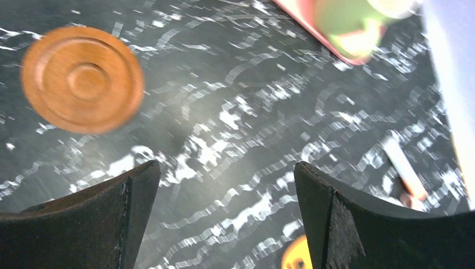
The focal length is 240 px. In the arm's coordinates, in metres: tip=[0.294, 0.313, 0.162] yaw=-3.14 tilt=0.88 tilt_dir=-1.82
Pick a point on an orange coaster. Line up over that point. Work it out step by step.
Orange coaster: pixel (83, 75)
Going straight down, the gripper lands at: (193, 147)
Error right in the picture ≈ -0.115 m
Error up in the picture ≈ 0.078 m
Picture right, in the arm's axes = (cos(yaw), sin(yaw)) = (cos(-3.14), sin(-3.14)) = (-1.000, -0.002)
Picture up, in the arm's axes = (-sin(yaw), cos(yaw)) = (0.002, -1.000)
Move = error right · picture right + error up · picture up = -0.115 · (-1.000, -0.002) + 0.078 · (0.002, -1.000) = (0.115, -0.078) m
Goal = tip + move = (0.294, 0.313) + (0.115, -0.078) = (0.409, 0.235) m
Distance to move = √(0.115² + (-0.078)²) = 0.139 m
Already lined up (within 0.02 m)? 0.139 ≥ 0.02, so no
